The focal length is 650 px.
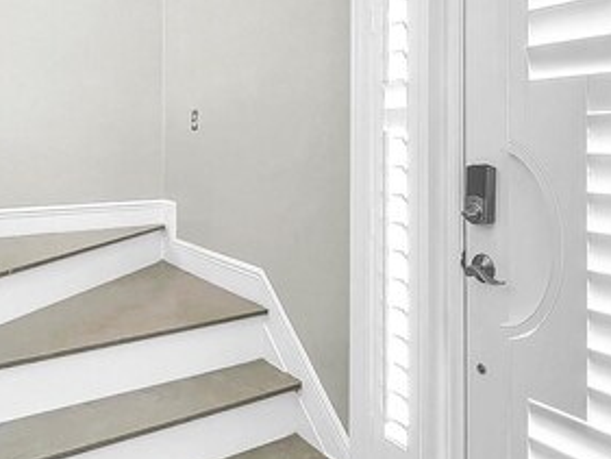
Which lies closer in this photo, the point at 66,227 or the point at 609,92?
the point at 609,92

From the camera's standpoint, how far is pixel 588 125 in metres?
1.13

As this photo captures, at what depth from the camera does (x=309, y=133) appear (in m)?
2.07

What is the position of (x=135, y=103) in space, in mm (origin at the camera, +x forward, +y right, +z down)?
(3067, -785, -604)

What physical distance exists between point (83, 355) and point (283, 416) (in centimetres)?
64

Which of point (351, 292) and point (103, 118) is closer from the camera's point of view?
point (351, 292)

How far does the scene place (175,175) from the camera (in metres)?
3.04

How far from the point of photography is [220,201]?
8.64 feet

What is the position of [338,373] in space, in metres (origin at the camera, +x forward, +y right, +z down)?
(2.01, 0.10, 0.41)

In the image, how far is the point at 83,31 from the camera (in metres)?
2.88

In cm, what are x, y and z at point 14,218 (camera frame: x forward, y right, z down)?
(284, -120, -7)

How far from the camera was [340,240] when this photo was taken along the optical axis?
1.96 meters

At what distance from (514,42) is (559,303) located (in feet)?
1.74

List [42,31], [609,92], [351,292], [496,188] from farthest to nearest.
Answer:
[42,31] → [351,292] → [496,188] → [609,92]

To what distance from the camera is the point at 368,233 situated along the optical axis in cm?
178

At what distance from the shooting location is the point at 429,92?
59.3 inches

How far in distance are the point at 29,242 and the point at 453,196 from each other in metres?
1.84

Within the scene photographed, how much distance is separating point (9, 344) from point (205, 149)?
109cm

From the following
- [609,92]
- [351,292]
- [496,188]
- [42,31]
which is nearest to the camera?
[609,92]

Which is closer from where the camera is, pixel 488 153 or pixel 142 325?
pixel 488 153

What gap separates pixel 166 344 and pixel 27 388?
0.40m

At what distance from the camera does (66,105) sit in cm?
291

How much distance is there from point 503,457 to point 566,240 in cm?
52
